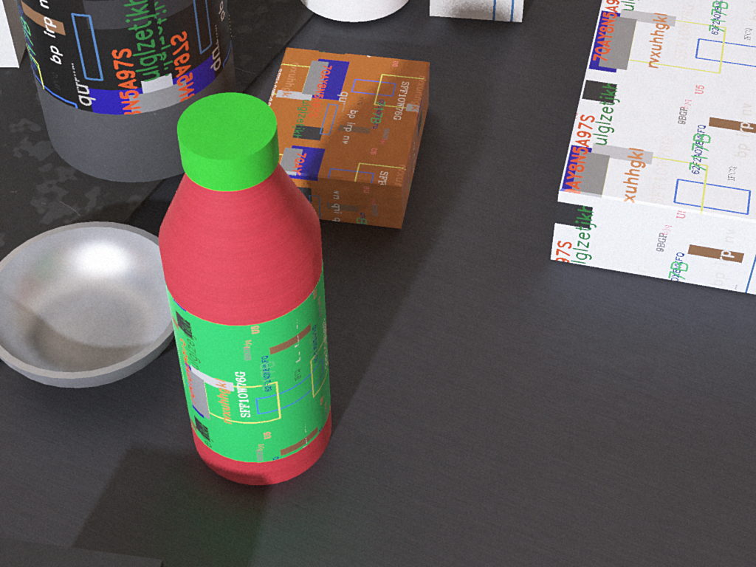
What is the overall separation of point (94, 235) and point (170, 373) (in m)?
0.068

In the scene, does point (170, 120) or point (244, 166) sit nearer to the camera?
point (244, 166)

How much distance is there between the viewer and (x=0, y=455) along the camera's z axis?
0.538 m

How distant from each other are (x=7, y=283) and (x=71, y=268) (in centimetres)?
2.8

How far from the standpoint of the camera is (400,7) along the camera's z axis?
711 mm

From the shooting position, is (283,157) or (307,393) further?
(283,157)

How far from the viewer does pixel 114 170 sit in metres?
0.626

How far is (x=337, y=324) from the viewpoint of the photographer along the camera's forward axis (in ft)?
1.900

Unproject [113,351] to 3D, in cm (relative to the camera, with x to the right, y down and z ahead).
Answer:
(-10.4, 2.7, 56.3)

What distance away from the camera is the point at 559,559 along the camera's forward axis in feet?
1.661

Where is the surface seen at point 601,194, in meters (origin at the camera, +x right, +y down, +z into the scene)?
(0.089, -0.035, 0.567)

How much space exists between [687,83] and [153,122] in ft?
0.751

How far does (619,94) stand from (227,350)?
229 mm

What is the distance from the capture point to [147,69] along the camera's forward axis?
585mm

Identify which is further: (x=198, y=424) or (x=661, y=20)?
(x=661, y=20)

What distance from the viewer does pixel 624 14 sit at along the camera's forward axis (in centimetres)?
64.3

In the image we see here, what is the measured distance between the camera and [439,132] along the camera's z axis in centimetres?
65.4
